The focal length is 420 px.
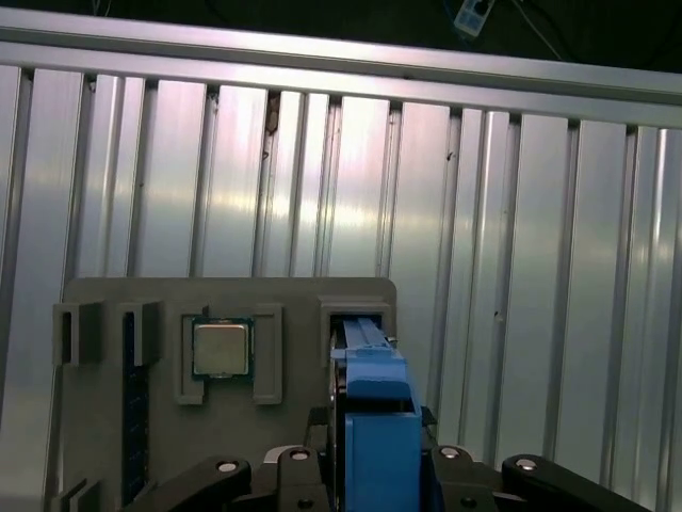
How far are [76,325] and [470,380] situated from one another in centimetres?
24.3

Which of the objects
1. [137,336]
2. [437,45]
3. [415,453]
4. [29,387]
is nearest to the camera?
[415,453]

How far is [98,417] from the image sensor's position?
26.0 centimetres

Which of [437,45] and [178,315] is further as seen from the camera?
[437,45]

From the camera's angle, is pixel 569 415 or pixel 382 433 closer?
pixel 382 433

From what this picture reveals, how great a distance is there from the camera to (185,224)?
0.272 m

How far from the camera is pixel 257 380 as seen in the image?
0.255 meters

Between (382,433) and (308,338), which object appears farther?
(308,338)

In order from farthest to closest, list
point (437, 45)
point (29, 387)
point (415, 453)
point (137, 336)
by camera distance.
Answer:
point (437, 45) > point (29, 387) > point (137, 336) > point (415, 453)

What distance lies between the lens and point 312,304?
26.3cm

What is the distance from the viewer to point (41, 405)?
26.6cm

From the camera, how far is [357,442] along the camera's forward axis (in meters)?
0.112

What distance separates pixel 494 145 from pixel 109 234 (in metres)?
0.258

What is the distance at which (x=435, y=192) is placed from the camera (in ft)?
0.908

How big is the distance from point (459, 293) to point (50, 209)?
271 mm

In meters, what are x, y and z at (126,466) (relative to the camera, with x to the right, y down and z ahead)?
(-0.121, 0.116, 0.237)

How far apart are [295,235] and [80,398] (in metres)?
0.169

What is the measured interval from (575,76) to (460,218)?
123 mm

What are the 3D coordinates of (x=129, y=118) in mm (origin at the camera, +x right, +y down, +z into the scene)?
(-137, -93, 273)

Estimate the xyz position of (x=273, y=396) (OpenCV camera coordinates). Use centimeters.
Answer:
(-4.0, 8.1, 25.5)

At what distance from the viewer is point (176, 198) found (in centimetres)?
27.2

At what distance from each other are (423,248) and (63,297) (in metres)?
0.231

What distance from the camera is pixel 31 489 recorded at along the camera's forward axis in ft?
0.871
